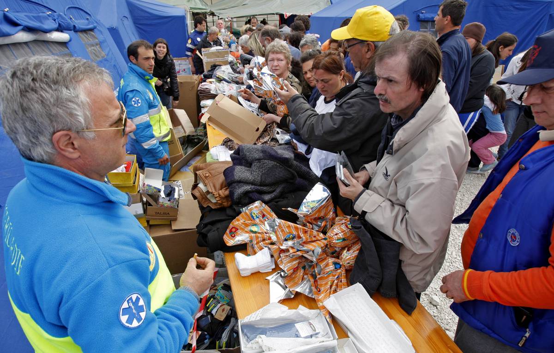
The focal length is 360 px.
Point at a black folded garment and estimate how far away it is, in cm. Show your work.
Position in the image: (266, 173)
Edge pixels: (225, 177), (310, 170)
Apparent size = sqrt((310 - 225)^2 + (177 - 170)^2) = 85 px
Actual size ≈ 37.7 cm
Distance from the camera = focal length * actual size / apparent size = 360 * 37.7 / 85 = 159.7 cm
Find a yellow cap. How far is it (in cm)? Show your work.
Position in the image: (366, 25)
Edge pixels: (330, 35), (394, 17)
Apparent size = sqrt((394 - 330)^2 + (35 - 17)^2) = 66 px
Actual size ≈ 27.9 cm
Distance from the camera = focal length * actual size / apparent size = 360 * 27.9 / 66 = 152.2 cm
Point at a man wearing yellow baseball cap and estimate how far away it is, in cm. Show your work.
Position in the image: (351, 99)
Edge pixels: (340, 208), (372, 6)
Apparent size = sqrt((372 - 340)^2 + (208 - 6)^2) = 205 px
Actual size ≈ 84.4 cm
Distance from the camera = focal length * actual size / apparent size = 360 * 84.4 / 205 = 148.2 cm
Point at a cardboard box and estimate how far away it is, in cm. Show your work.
Position in the image: (233, 120)
Edge pixels: (209, 107), (259, 134)
Apparent size = sqrt((259 - 209)^2 + (134 - 107)^2) = 57 px
Actual size ≈ 36.7 cm
Distance from the camera = focal length * actual size / apparent size = 360 * 36.7 / 57 = 231.8 cm
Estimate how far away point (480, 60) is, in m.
2.66
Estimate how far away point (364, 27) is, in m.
1.50
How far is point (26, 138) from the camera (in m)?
0.79
